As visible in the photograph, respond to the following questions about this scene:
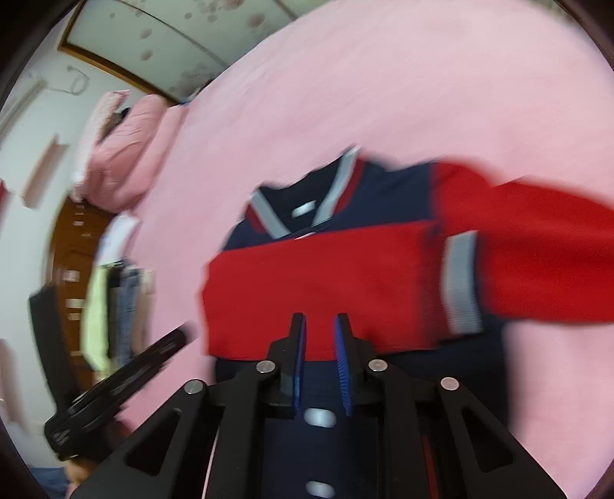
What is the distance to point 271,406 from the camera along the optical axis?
6.5 centimetres

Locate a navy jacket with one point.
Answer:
(395,191)

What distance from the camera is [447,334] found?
148 millimetres

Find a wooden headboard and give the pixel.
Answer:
(73,268)

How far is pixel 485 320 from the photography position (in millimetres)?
134

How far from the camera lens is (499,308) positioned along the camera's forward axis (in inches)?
5.08

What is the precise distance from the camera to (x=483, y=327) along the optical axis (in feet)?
0.439
